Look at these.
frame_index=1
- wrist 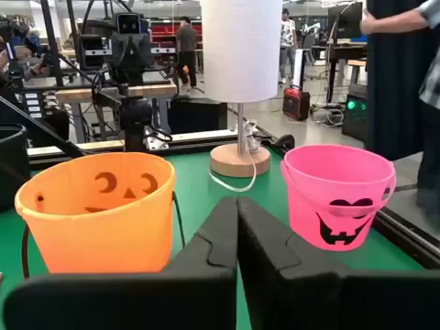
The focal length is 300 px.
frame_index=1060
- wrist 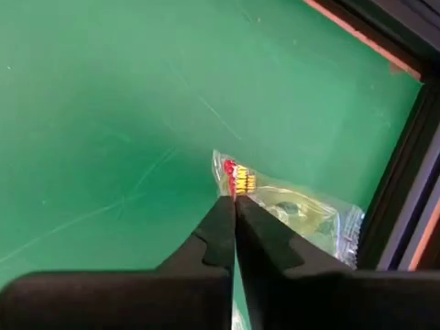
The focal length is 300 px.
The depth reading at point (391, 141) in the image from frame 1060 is 0.149 m.
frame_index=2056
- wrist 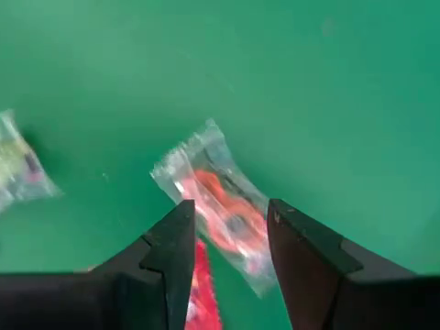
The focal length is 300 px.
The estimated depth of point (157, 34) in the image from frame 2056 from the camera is 0.133 m.
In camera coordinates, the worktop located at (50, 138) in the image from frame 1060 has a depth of 0.102 m.
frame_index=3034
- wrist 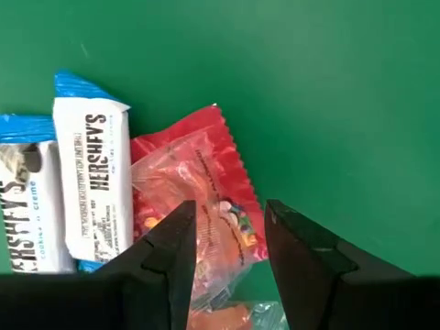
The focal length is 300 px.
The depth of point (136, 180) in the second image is 0.114 m.
